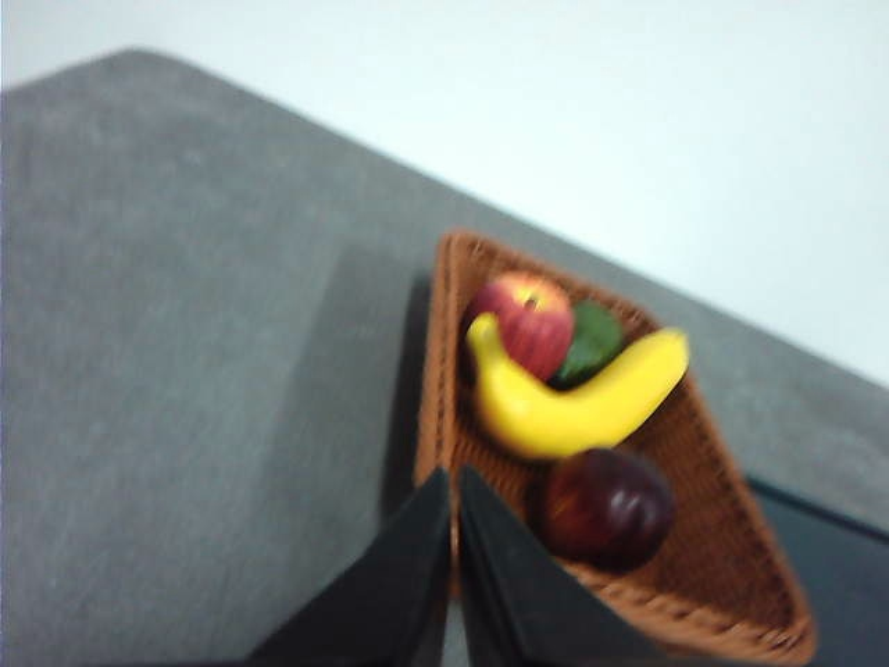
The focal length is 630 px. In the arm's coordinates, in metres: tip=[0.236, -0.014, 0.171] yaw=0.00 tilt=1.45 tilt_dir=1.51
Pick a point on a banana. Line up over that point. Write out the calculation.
Banana: pixel (584, 402)
Where the gripper would land: below the picture
Gap right in the picture: about 0.119 m
Gap up in the picture: about 0.209 m
Picture right, in the arm's axes = (cos(yaw), sin(yaw)) = (cos(0.00), sin(0.00)) = (1.000, 0.000)
Picture up, in the arm's axes = (-sin(yaw), cos(yaw)) = (0.000, 1.000)
Move = gap right * picture right + gap up * picture up = 0.119 * (1.000, 0.000) + 0.209 * (0.000, 1.000) = (0.119, 0.209) m
Target = tip + move = (0.236, -0.014) + (0.119, 0.209) = (0.355, 0.195) m
Distance to move = sqrt(0.119^2 + 0.209^2) = 0.241 m
Lined up already (within 0.02 m)? 0.241 >= 0.02, so no
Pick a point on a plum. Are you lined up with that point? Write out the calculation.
Plum: pixel (607, 506)
Where the gripper would land: below the picture
Gap right in the picture: about 0.118 m
Gap up in the picture: about 0.130 m
Picture right, in the arm's axes = (cos(yaw), sin(yaw)) = (cos(0.00), sin(0.00)) = (1.000, 0.000)
Picture up, in the arm's axes = (-sin(yaw), cos(yaw)) = (0.000, 1.000)
Move = gap right * picture right + gap up * picture up = 0.118 * (1.000, 0.000) + 0.130 * (0.000, 1.000) = (0.118, 0.130) m
Target = tip + move = (0.236, -0.014) + (0.118, 0.130) = (0.354, 0.116) m
Distance to move = sqrt(0.118^2 + 0.130^2) = 0.176 m
Lined up (within 0.02 m)? 0.176 >= 0.02, so no
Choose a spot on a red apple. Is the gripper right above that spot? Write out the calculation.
Red apple: pixel (525, 317)
Where the gripper would land: below the picture
Gap right in the picture: about 0.071 m
Gap up in the picture: about 0.237 m
Picture right, in the arm's axes = (cos(yaw), sin(yaw)) = (cos(0.00), sin(0.00)) = (1.000, 0.000)
Picture up, in the arm's axes = (-sin(yaw), cos(yaw)) = (0.000, 1.000)
Move = gap right * picture right + gap up * picture up = 0.071 * (1.000, 0.000) + 0.237 * (0.000, 1.000) = (0.071, 0.237) m
Target = tip + move = (0.236, -0.014) + (0.071, 0.237) = (0.307, 0.223) m
Distance to move = sqrt(0.071^2 + 0.237^2) = 0.247 m
Lined up (within 0.02 m)? 0.247 >= 0.02, so no
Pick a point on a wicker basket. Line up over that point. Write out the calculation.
Wicker basket: pixel (723, 584)
Where the gripper would land: below the picture
Gap right in the picture: about 0.196 m
Gap up in the picture: about 0.128 m
Picture right, in the arm's axes = (cos(yaw), sin(yaw)) = (cos(0.00), sin(0.00)) = (1.000, 0.000)
Picture up, in the arm's axes = (-sin(yaw), cos(yaw)) = (0.000, 1.000)
Move = gap right * picture right + gap up * picture up = 0.196 * (1.000, 0.000) + 0.128 * (0.000, 1.000) = (0.196, 0.128) m
Target = tip + move = (0.236, -0.014) + (0.196, 0.128) = (0.432, 0.114) m
Distance to move = sqrt(0.196^2 + 0.128^2) = 0.234 m
Lined up already (within 0.02 m)? 0.234 >= 0.02, so no
